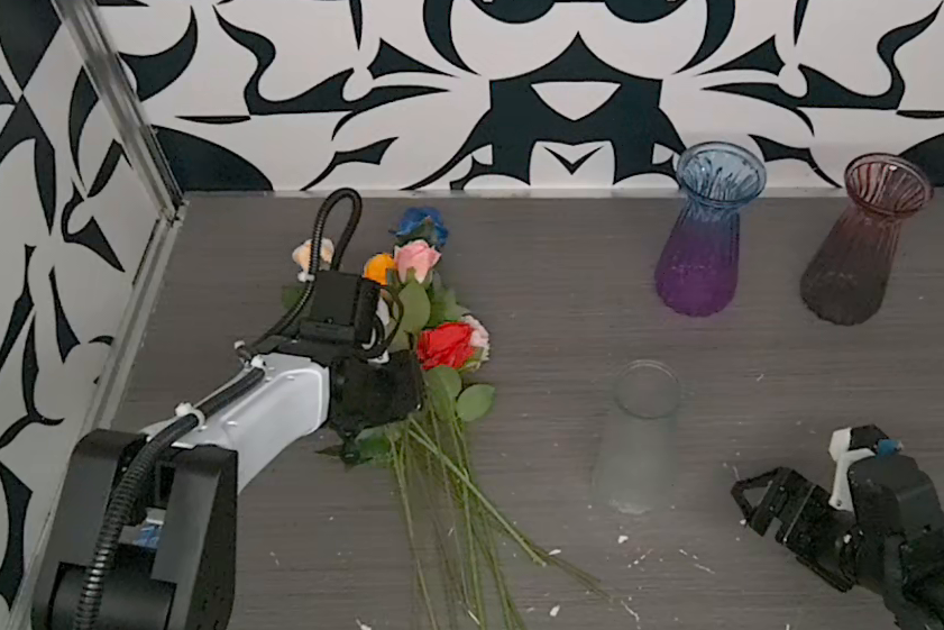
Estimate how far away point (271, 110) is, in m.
1.163
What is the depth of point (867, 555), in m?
0.721
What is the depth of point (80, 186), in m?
1.070
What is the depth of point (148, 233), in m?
1.266
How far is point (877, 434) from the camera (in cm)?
82.7
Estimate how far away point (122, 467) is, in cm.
51.8
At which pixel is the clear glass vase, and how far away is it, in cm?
(633, 468), 94.0 cm
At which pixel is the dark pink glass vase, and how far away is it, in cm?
(848, 279), 105.7 cm
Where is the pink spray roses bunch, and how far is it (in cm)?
(483, 578), 88.3 cm
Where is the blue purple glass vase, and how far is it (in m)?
(702, 250), 1.106 m
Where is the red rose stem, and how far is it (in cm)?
(447, 347), 97.0 cm
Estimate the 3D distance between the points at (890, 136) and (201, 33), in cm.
95.4
